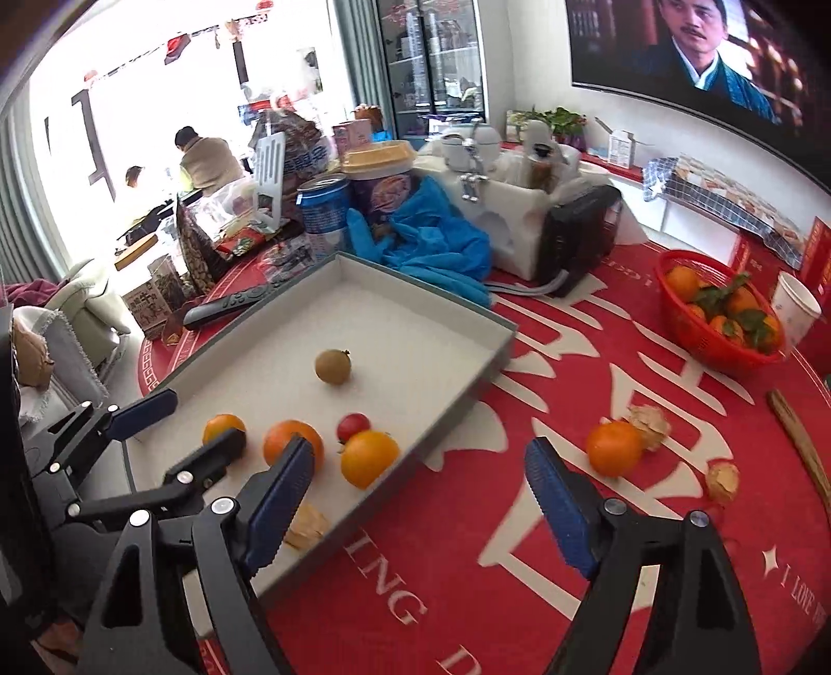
Input: Looking at this image, is the loose orange at <614, 448> placed to the right or the left of the shallow white box at <416, 306>?
Output: Right.
Input: If you start at the shallow white box at <416, 306> and move toward the cherry tomato at <352, 426> in the picture, do you go down or up?
Output: Down.
Input: In terms of width, is the brown kiwi-like fruit at <333, 366> smaller than 2 inches?
Output: Yes.
Input: Compared to the loose orange at <614, 448>, is the cherry tomato at <352, 426> more to the left or to the right in this photo?
Output: Left.
Input: With the loose orange at <614, 448> as the goal, is the required motion of the brown kiwi-like fruit at <333, 366> to the left or to the right in the image?
Output: Right.
